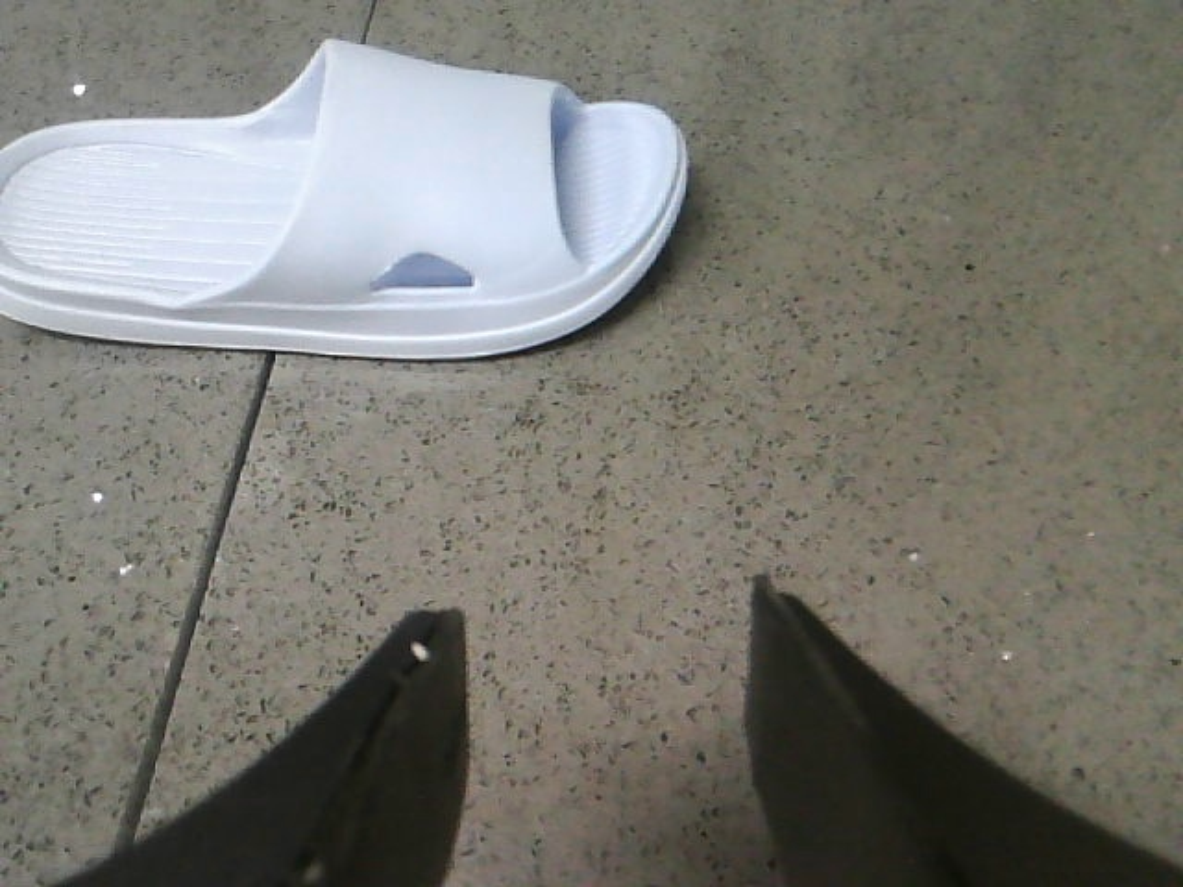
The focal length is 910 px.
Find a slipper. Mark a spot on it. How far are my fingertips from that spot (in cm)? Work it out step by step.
Where the fingertips would meet: at (609, 671), depth ≈ 11.7 cm
Slipper: at (409, 207), depth ≈ 27.4 cm
Forward = object depth - fingertip depth = 27.4 - 11.7 = 15.7 cm
Right of the fingertips ≈ -5.6 cm
Down from the fingertips ≈ -9.6 cm
Straight-line distance = sqrt(forward^2 + right^2 + down^2) = sqrt(15.7^2 + (-5.6)^2 + (-9.6)^2) = 19.2 cm
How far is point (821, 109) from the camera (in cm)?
37.0
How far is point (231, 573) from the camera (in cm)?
25.6
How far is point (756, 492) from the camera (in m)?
0.27
